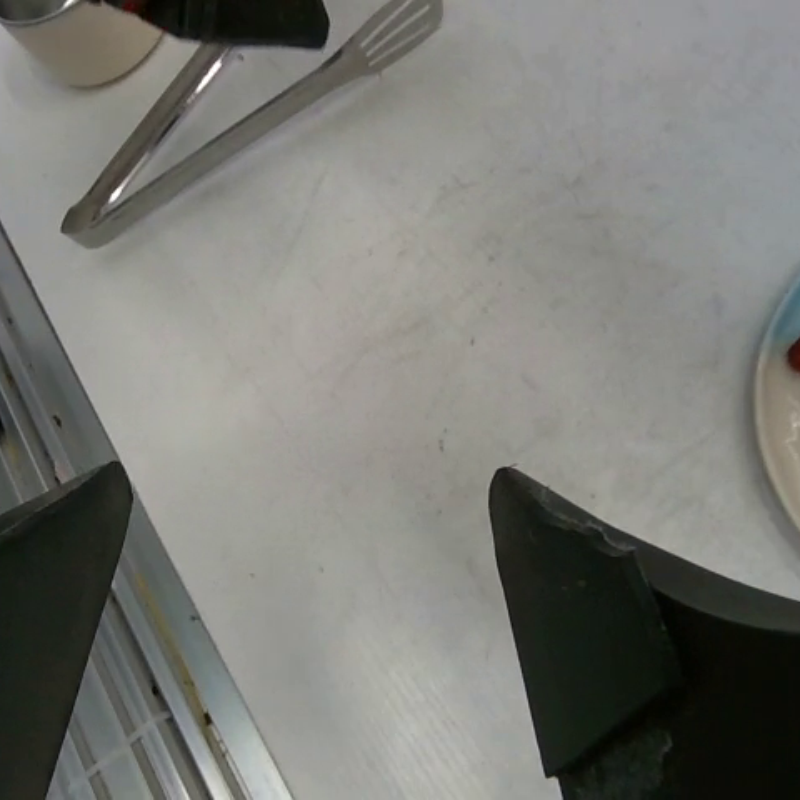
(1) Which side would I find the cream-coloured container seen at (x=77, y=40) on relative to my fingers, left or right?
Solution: Left.
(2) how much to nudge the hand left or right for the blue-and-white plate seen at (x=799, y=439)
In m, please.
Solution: Right 0.206 m.
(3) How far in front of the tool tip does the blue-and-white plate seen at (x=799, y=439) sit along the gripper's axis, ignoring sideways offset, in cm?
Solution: 8.6 cm.
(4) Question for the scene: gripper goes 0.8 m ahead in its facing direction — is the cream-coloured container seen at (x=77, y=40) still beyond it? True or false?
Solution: False.
